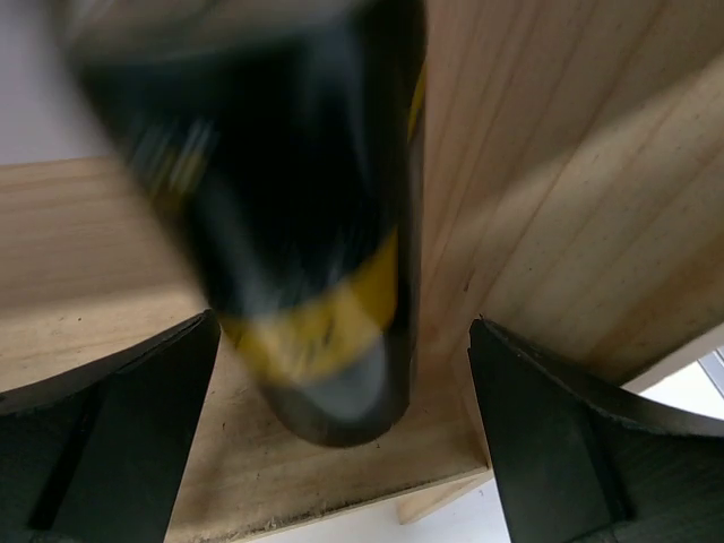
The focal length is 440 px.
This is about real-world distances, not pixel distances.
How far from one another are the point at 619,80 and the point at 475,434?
13.0 cm

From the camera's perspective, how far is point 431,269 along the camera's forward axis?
184 mm

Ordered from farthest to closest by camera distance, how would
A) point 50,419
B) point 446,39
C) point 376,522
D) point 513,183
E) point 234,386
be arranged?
point 376,522, point 234,386, point 446,39, point 513,183, point 50,419

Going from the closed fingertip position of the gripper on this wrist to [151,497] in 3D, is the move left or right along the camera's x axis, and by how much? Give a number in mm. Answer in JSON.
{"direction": "left", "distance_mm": 44}

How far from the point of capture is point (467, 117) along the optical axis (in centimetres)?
14.1

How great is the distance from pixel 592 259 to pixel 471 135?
0.06 meters

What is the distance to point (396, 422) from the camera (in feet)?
0.55

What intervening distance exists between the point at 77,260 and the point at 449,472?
183mm

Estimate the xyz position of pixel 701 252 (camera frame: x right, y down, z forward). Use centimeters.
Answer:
(5.8, -0.4, 7.4)

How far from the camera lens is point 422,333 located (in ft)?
0.63

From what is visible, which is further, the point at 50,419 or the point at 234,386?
the point at 234,386

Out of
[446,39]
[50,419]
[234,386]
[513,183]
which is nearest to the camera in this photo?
[50,419]

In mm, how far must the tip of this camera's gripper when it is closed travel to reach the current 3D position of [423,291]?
55

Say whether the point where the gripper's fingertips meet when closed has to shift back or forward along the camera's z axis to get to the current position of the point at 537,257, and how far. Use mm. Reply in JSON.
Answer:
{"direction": "back", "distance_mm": 32}

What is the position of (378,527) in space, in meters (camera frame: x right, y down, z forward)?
(0.014, 0.193, 0.335)

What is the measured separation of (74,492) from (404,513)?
0.30 meters

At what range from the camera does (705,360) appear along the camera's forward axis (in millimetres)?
449

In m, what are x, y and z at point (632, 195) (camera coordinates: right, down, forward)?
(0.053, -0.015, 0.086)

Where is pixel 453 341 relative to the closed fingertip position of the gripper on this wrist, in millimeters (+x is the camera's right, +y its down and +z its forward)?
(42, 9, 25)

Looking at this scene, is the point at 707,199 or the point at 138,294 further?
the point at 138,294

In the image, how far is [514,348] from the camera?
0.11 m

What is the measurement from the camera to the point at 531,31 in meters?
0.11

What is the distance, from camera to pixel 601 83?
8.9cm

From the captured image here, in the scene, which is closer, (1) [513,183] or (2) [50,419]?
(2) [50,419]

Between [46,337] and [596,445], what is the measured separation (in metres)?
0.20

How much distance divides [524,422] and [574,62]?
0.08 metres

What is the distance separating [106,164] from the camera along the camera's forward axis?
0.767 ft
